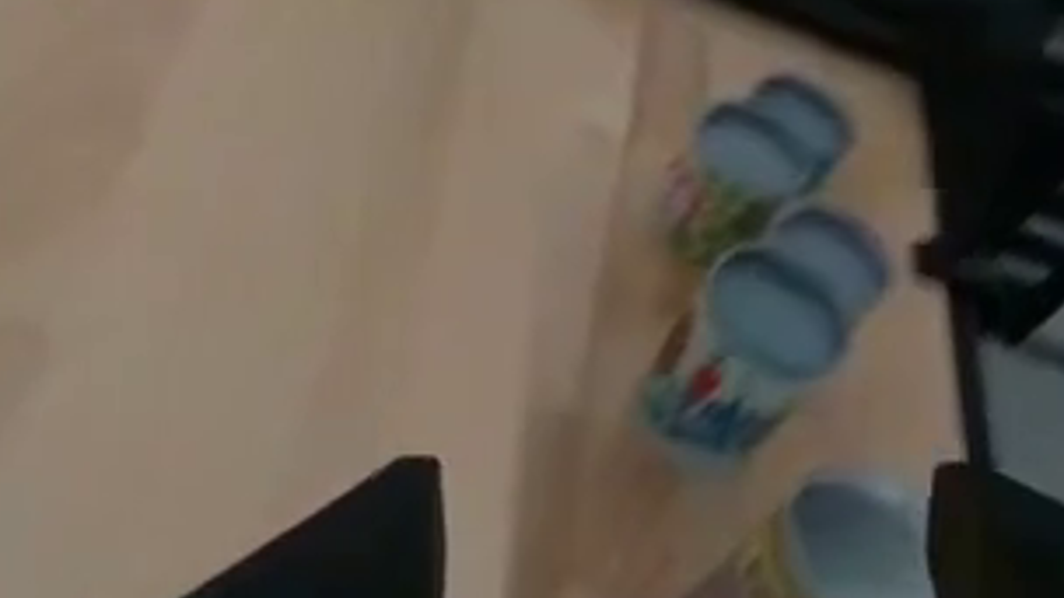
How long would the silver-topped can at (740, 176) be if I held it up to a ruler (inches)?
3.1 inches.
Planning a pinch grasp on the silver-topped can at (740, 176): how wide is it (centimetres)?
5.3 centimetres.
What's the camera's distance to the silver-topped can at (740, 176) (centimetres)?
54.8 centimetres.
